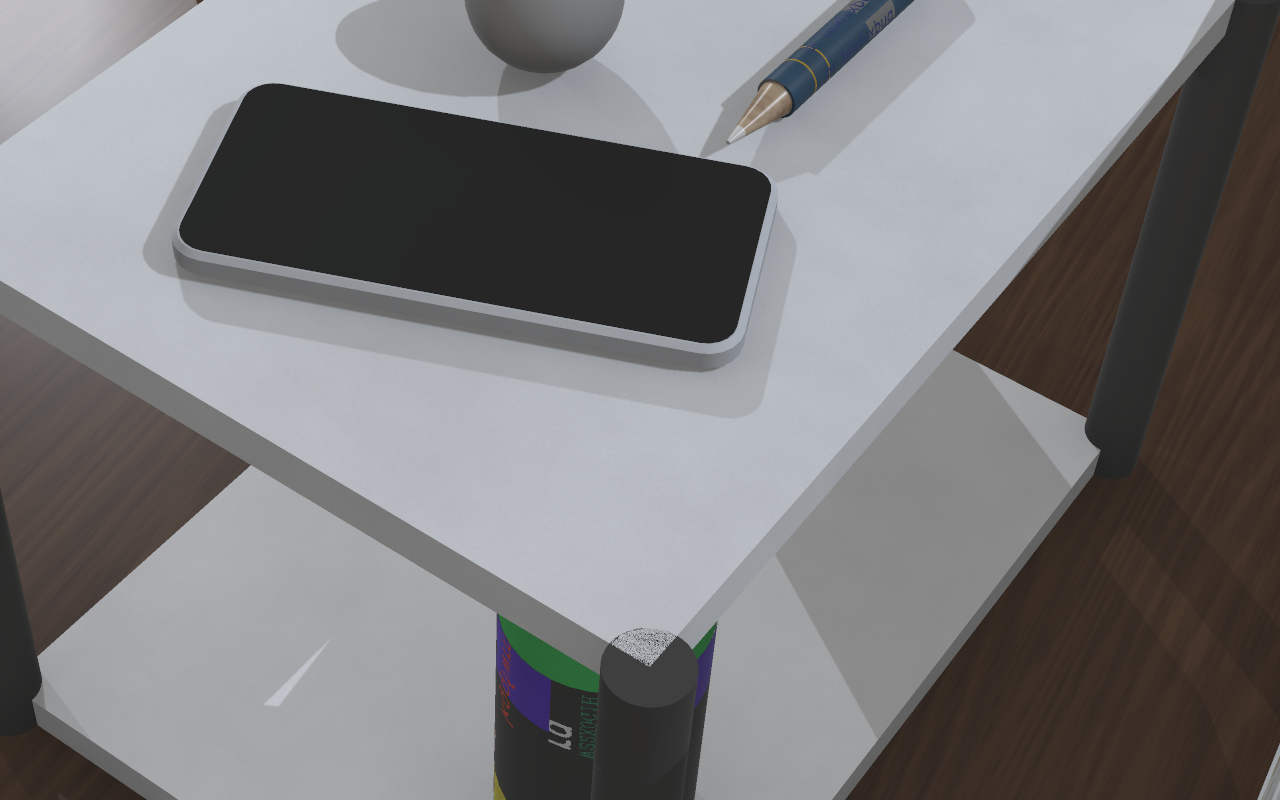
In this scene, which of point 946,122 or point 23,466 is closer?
point 946,122

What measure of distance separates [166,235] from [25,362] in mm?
272

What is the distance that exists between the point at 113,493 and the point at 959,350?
308 mm

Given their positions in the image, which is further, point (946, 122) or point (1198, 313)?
point (1198, 313)

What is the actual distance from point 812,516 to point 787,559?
21mm

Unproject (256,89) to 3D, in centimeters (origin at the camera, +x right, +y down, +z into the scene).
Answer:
(-10.0, -8.1, 61.4)

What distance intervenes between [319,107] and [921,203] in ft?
0.518

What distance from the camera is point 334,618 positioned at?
752mm

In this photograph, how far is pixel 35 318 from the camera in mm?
573

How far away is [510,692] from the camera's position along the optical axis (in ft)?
2.075

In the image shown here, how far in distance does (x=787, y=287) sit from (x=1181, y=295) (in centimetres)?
22.6

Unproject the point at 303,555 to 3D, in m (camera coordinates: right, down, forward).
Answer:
(-0.110, 0.051, 0.768)

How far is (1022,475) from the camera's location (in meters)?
0.810

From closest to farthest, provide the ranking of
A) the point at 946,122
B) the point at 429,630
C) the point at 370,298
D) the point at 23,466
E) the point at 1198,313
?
the point at 370,298
the point at 946,122
the point at 429,630
the point at 23,466
the point at 1198,313

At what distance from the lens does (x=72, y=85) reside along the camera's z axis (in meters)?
0.941

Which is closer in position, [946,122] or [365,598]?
[946,122]

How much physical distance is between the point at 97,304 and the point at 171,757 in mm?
195

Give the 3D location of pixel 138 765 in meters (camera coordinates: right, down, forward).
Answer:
(-0.151, 0.110, 0.710)

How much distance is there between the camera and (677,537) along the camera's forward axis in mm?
529

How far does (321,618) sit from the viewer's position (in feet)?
2.466

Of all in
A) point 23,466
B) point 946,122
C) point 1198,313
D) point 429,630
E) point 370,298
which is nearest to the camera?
point 370,298

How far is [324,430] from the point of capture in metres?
0.545

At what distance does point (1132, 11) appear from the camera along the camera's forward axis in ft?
2.200
